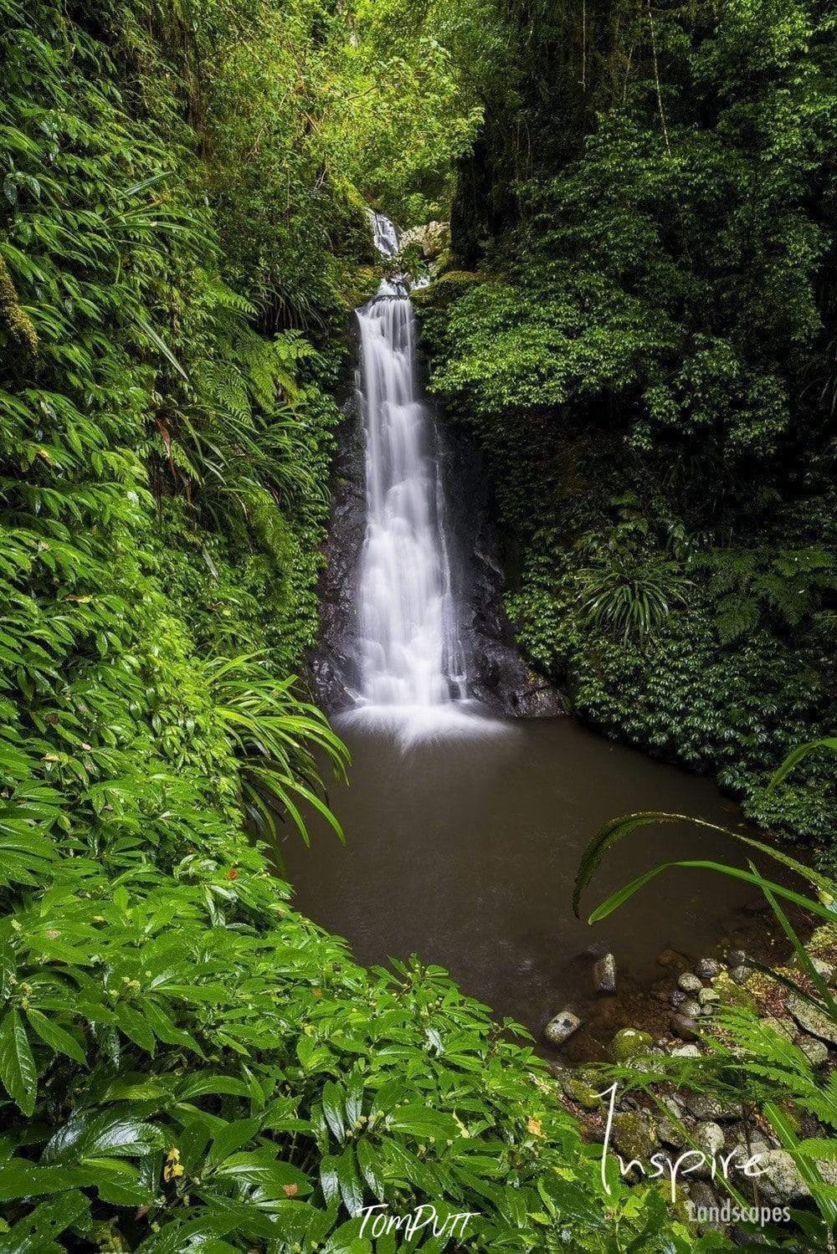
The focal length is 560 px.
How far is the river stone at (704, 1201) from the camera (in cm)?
242.6
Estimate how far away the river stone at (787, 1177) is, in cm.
238.7
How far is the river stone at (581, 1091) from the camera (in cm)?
286.9
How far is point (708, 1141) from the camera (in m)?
2.713
